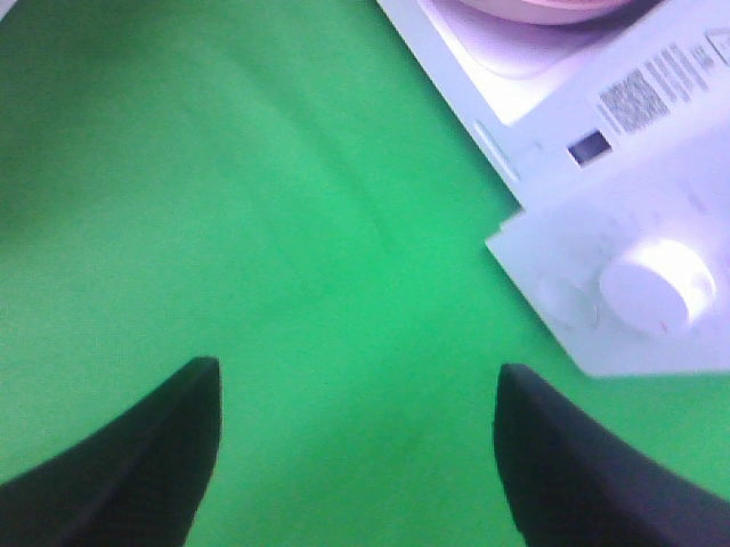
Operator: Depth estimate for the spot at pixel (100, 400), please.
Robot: The camera is 25 centimetres from the spot at pixel (100, 400).
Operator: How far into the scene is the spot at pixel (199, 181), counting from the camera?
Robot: Estimated at 28 centimetres.
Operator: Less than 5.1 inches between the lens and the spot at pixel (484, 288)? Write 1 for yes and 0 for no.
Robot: 0
